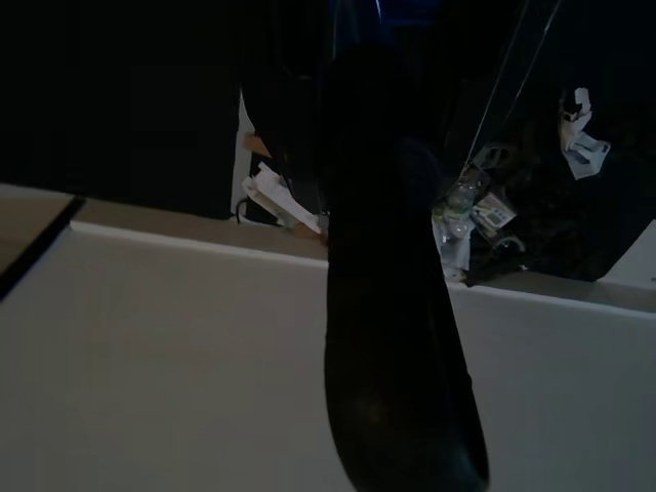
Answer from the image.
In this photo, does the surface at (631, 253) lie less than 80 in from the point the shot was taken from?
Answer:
yes
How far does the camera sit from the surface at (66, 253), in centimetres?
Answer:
around 79 cm
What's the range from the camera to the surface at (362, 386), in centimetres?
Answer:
around 6 cm
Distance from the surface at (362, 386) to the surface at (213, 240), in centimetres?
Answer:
around 86 cm
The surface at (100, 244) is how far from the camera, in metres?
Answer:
around 0.82 m
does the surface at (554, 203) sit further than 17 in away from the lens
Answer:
yes
